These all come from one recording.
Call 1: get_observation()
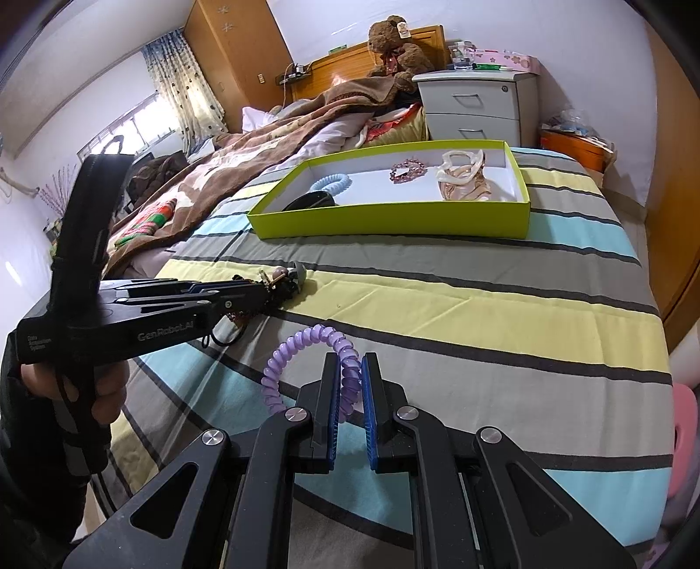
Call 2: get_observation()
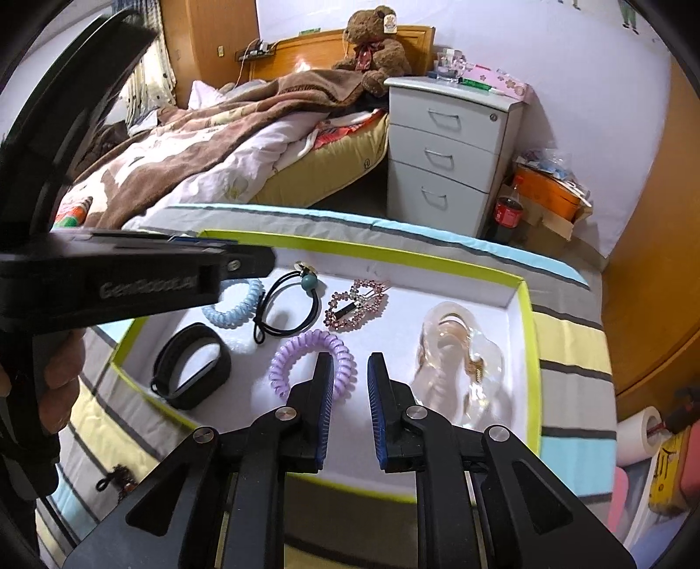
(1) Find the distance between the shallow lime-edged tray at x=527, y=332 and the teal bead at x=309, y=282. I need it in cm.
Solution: Roughly 15.8 cm.
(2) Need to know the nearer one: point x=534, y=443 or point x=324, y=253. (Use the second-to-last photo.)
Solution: Point x=534, y=443.
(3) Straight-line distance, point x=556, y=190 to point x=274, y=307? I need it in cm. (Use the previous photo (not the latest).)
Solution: Just about 29.8 cm.
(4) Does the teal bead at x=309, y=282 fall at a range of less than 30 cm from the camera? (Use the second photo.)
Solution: yes
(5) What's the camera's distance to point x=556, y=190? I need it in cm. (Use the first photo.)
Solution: That's 20.1 cm.
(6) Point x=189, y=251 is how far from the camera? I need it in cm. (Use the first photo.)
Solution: 35.6 cm from the camera.
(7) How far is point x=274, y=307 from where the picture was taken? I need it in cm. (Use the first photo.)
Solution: Around 20.6 cm.
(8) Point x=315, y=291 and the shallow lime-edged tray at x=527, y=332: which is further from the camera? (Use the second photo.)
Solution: Point x=315, y=291 is farther.
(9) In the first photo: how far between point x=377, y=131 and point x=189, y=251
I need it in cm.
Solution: Best guess: 80.7 cm.
